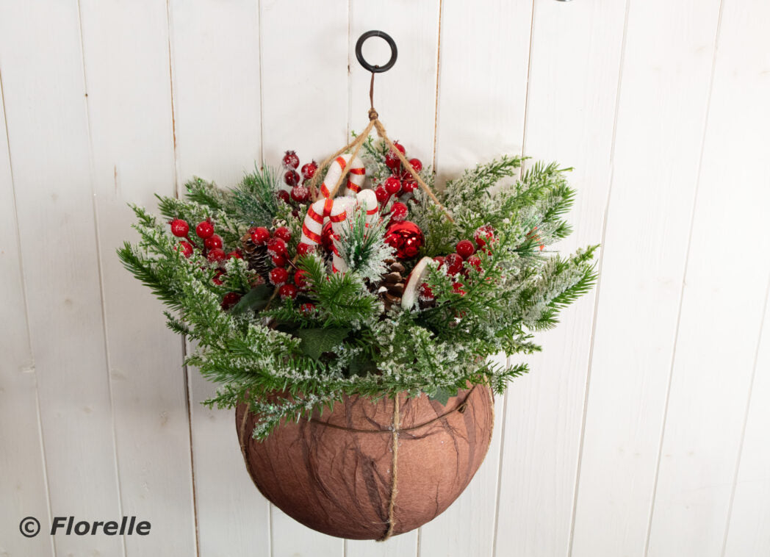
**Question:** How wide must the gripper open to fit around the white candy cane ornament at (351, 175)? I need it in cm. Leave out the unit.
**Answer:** 4.5

